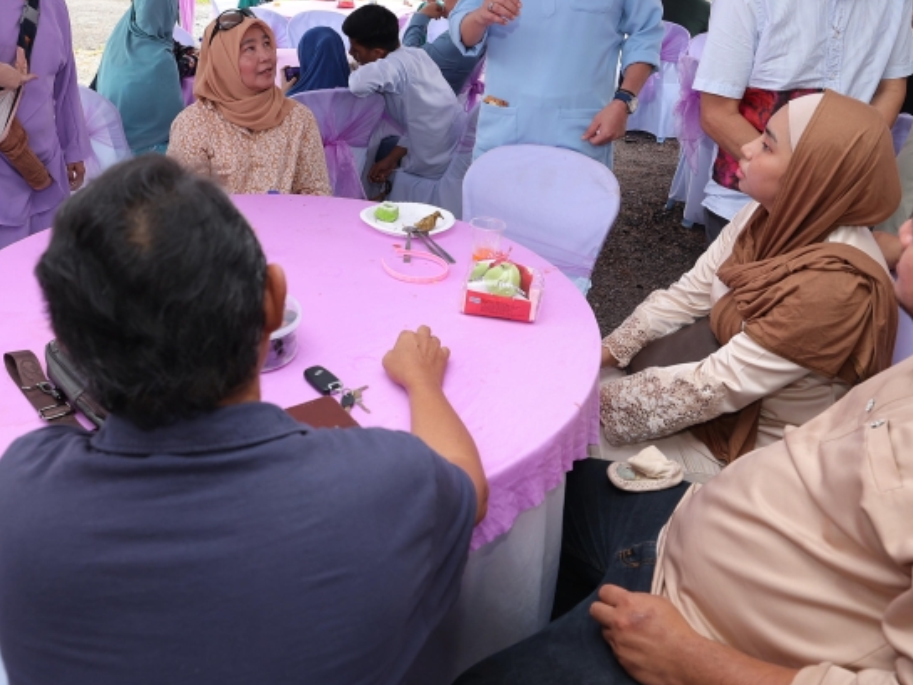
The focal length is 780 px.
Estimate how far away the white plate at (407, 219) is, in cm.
235.3
